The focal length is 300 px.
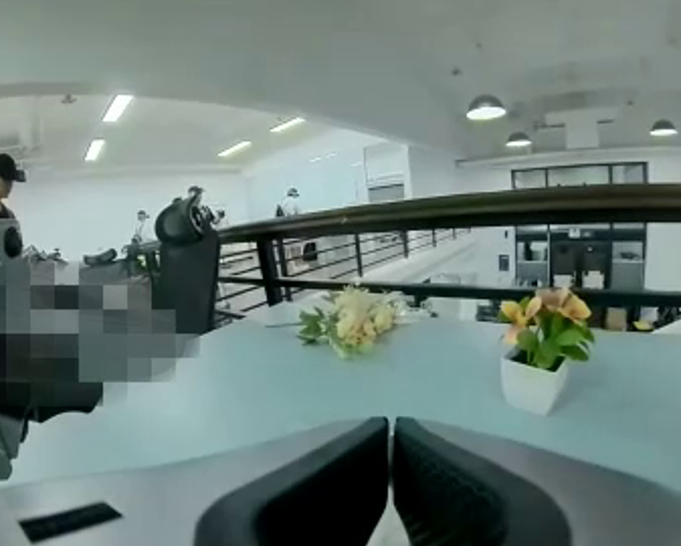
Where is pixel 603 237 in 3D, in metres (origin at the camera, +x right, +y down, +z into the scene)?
(5.607, -0.789, 5.057)

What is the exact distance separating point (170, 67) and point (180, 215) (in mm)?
2007

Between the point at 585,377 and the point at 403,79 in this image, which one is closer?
the point at 585,377

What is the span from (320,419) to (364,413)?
5.5 cm

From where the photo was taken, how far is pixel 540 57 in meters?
3.229

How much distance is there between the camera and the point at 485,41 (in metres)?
3.126

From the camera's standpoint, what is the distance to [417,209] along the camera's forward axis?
2.290 ft

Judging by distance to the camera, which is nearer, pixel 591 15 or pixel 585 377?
pixel 585 377

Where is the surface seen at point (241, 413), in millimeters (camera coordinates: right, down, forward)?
(-139, 188, 394)

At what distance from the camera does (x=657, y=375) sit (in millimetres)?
263

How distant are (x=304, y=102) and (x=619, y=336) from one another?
3.636 metres

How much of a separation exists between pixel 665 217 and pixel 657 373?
31.5 cm

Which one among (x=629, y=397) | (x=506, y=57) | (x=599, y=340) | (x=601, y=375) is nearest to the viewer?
(x=629, y=397)

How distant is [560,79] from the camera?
3594 millimetres

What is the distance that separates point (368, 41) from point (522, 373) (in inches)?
157.92

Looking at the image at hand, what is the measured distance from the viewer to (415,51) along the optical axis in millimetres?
3409

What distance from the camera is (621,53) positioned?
8.368 feet

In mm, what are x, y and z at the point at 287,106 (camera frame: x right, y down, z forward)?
(-626, -1826, 3164)

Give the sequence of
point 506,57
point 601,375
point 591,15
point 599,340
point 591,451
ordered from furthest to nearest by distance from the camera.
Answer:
point 506,57 > point 591,15 > point 599,340 > point 601,375 > point 591,451

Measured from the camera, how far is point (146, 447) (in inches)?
13.12

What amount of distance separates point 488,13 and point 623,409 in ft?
13.882

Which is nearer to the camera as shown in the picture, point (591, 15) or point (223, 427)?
point (223, 427)

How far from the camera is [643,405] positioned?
0.748 ft
